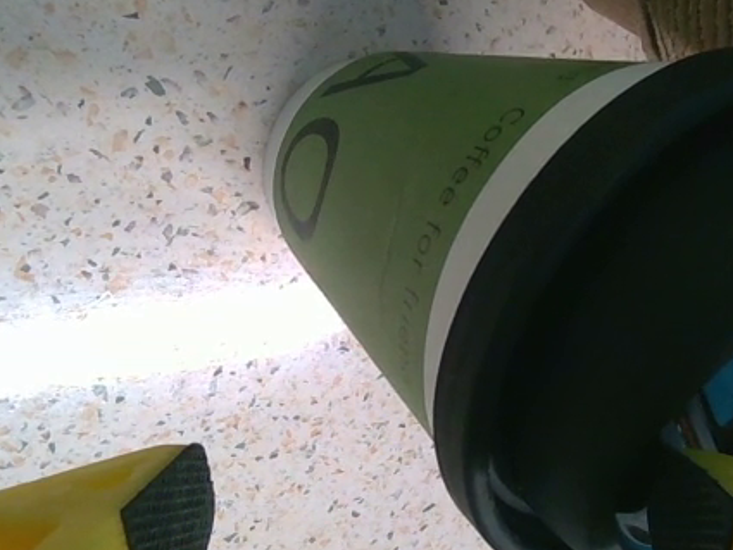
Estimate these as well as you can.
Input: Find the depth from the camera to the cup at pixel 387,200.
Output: 111 millimeters.
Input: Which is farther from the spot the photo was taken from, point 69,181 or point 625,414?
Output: That's point 69,181.
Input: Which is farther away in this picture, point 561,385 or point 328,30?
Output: Point 328,30 sits farther back.
